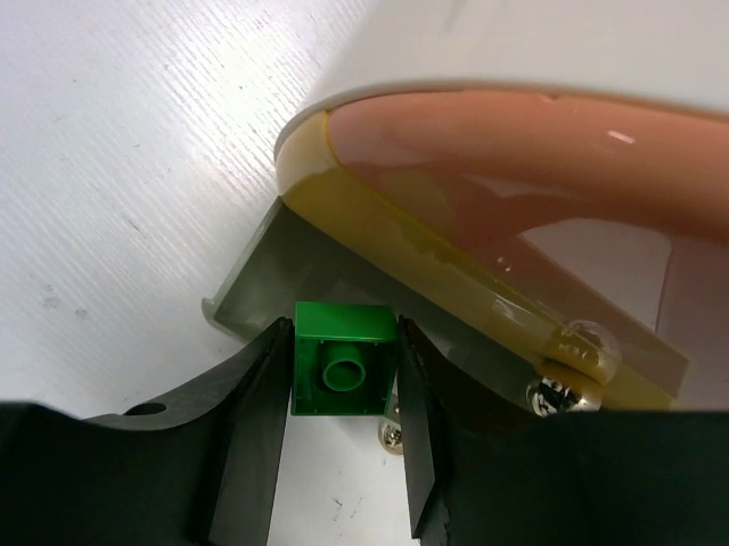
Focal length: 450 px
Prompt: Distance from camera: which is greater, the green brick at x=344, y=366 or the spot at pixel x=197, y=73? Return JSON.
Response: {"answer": "spot at pixel x=197, y=73"}

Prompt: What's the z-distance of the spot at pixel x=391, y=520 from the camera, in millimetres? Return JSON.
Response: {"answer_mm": 283}

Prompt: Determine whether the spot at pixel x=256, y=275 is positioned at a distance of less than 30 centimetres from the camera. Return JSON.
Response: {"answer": true}

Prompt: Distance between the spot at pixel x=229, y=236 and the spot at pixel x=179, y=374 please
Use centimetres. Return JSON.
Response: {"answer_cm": 8.1}

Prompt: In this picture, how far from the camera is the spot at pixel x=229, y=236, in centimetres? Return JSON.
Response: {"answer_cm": 24.5}

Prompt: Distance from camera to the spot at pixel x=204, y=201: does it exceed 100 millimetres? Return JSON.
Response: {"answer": true}

